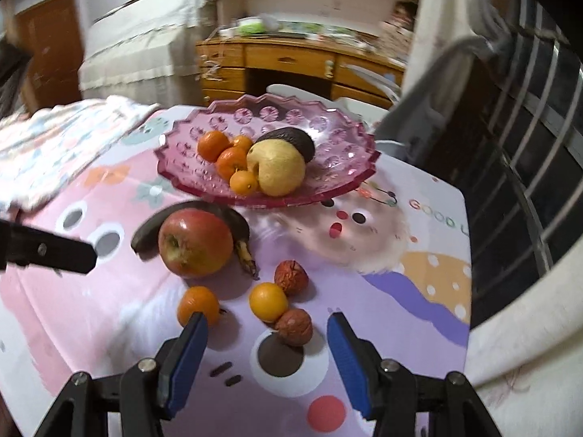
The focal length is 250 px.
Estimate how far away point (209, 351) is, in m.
0.200
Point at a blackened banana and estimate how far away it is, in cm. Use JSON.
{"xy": [144, 243], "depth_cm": 24.6}
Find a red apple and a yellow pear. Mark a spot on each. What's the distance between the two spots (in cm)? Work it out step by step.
Red apple: at (196, 241), depth ~ 19.9 cm
Yellow pear: at (274, 161), depth ~ 24.7 cm
Difference across the image ~ 10.9 cm
Depth difference = 24.7 - 19.9 = 4.8 cm
Distance = sqrt(difference across the image**2 + depth difference**2) = sqrt(10.9**2 + 4.8**2) = 11.9 cm
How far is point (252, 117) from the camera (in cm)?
36.0
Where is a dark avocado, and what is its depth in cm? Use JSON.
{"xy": [298, 138], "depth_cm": 29.2}
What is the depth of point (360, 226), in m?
0.281
